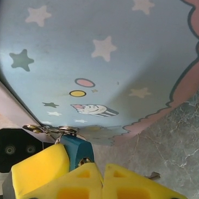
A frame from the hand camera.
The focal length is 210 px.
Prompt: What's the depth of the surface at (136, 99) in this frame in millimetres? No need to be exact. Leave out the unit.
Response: 74

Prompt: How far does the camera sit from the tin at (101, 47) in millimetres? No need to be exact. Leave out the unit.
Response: 56

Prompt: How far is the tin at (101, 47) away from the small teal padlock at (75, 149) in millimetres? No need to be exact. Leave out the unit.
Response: 69

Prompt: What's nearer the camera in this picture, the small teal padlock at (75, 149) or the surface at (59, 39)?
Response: surface at (59, 39)

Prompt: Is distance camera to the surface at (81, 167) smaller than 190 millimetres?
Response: yes

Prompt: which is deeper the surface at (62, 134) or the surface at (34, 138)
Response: surface at (34, 138)

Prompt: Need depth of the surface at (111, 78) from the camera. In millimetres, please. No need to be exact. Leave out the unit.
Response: 62

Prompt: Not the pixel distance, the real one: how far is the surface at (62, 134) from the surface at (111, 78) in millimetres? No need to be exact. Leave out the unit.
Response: 74

